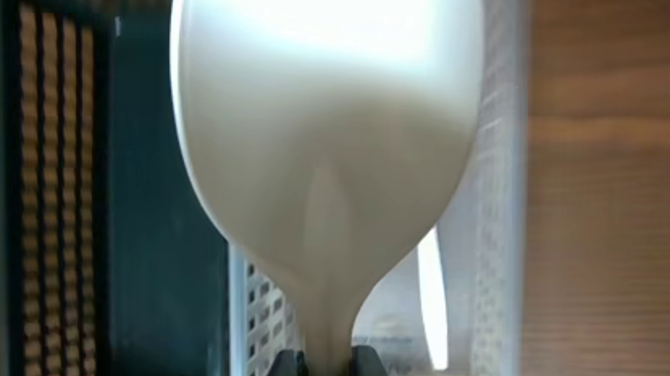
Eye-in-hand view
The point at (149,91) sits 330 mm from the camera.
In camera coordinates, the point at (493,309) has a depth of 303 mm.
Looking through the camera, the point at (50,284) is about 290 mm away.
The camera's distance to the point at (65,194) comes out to 299 mm.
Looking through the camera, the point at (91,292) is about 321 mm away.
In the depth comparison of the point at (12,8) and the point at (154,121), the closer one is the point at (12,8).
